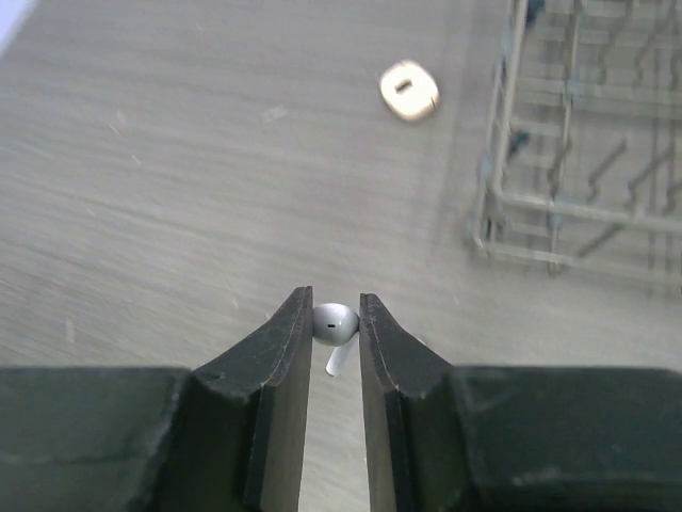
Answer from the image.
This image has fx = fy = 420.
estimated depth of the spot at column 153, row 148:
449 mm
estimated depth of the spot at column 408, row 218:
370 mm
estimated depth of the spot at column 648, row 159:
346 mm
